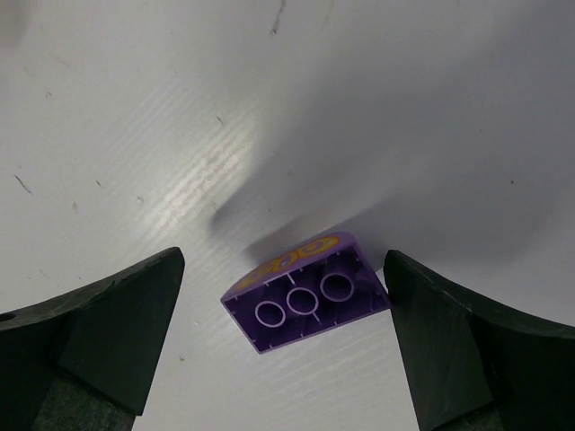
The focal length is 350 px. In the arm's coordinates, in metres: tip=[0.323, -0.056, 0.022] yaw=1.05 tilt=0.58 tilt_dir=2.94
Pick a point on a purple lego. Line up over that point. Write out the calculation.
Purple lego: at (307, 296)
Going straight down, the gripper lands at: (282, 257)
Gap right in the picture ≈ 0.013 m
Gap up in the picture ≈ -0.009 m
Picture right, in the arm's axes = (cos(yaw), sin(yaw)) = (cos(1.05), sin(1.05)) = (0.498, 0.867)
Picture up, in the arm's axes = (-sin(yaw), cos(yaw)) = (-0.867, 0.498)
Move = gap right × picture right + gap up × picture up = 0.013 × (0.498, 0.867) + (-0.009) × (-0.867, 0.498) = (0.014, 0.007) m
Target = tip + move = (0.323, -0.056) + (0.014, 0.007) = (0.337, -0.049) m
Distance to move = √(0.014² + 0.007²) = 0.016 m
Lined up already (within 0.02 m)? 0.016 < 0.02, so yes
